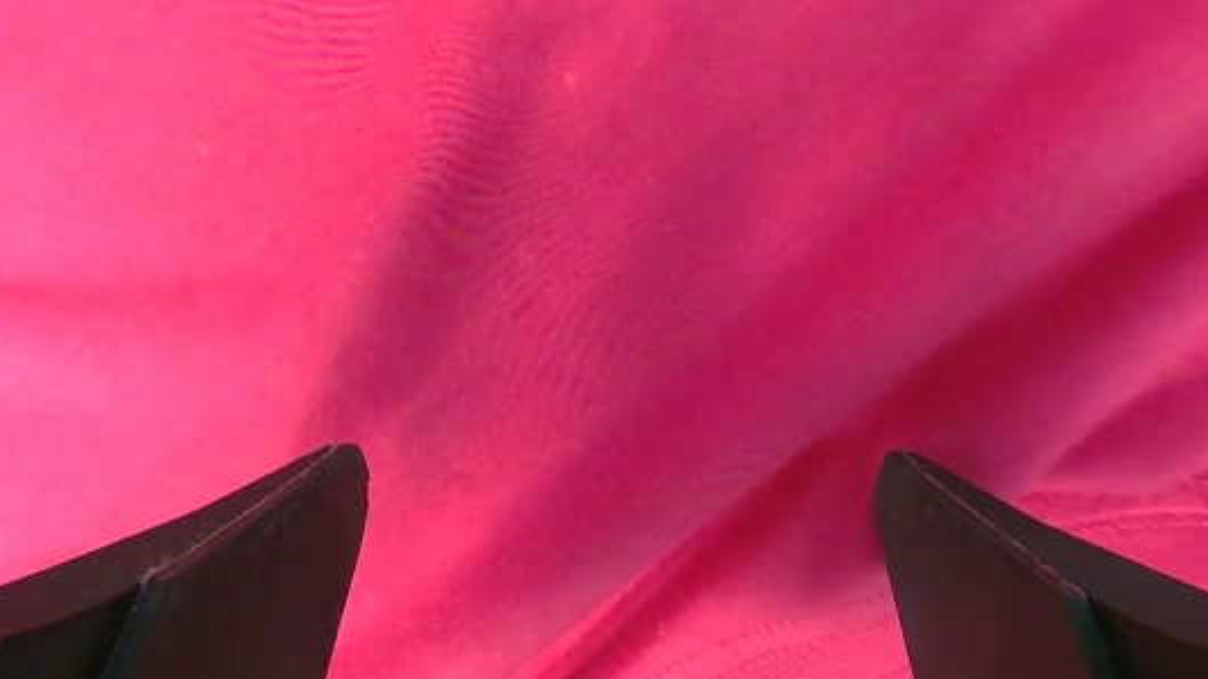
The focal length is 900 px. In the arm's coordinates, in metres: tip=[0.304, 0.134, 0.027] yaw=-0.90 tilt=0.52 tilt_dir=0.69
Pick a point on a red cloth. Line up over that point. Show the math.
Red cloth: at (637, 176)
Where the gripper would land: (616, 453)
Gap right in the picture ~ 0.003 m
Gap up in the picture ~ 0.047 m
Picture right, in the arm's axes = (cos(yaw), sin(yaw)) = (cos(-0.90), sin(-0.90)) = (0.622, -0.783)
Picture up, in the arm's axes = (-sin(yaw), cos(yaw)) = (0.783, 0.622)
Move = gap right * picture right + gap up * picture up = 0.003 * (0.622, -0.783) + 0.047 * (0.783, 0.622) = (0.039, 0.027) m
Goal = tip + move = (0.304, 0.134) + (0.039, 0.027) = (0.343, 0.161) m
Distance to move = sqrt(0.039**2 + 0.027**2) = 0.047 m
Already lined up (within 0.02 m)? 0.047 >= 0.02, so no
